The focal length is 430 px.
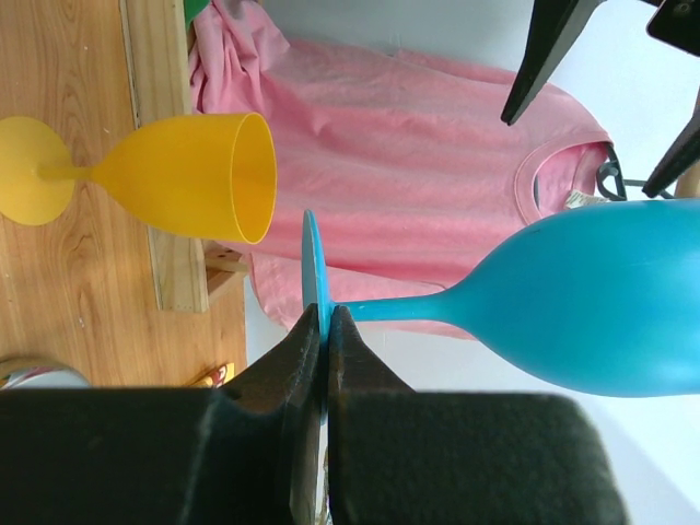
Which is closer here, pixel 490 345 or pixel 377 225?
pixel 490 345

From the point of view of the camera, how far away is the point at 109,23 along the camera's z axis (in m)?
0.363

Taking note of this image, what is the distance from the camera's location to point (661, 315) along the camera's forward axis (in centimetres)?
13.5

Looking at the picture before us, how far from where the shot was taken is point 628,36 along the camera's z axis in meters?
0.566

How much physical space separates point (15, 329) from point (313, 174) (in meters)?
0.320

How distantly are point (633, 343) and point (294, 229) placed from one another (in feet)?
1.118

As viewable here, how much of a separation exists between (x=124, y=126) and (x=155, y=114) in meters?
0.030

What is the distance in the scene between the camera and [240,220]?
303 mm

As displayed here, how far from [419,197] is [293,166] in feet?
0.515

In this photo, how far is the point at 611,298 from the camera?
0.140m

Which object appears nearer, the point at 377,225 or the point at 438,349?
the point at 377,225

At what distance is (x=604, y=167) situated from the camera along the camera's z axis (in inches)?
18.76

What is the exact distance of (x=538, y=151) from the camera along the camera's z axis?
0.491 m

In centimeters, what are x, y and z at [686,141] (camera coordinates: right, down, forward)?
(13.5, -4.7, 16.7)

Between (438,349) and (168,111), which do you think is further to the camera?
(438,349)

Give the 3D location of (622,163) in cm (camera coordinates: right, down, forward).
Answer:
(40.1, -14.0, 61.2)

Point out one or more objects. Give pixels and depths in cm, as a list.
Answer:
- bowl (596, 306): 14.1 cm

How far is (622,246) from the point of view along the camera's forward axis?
143 millimetres
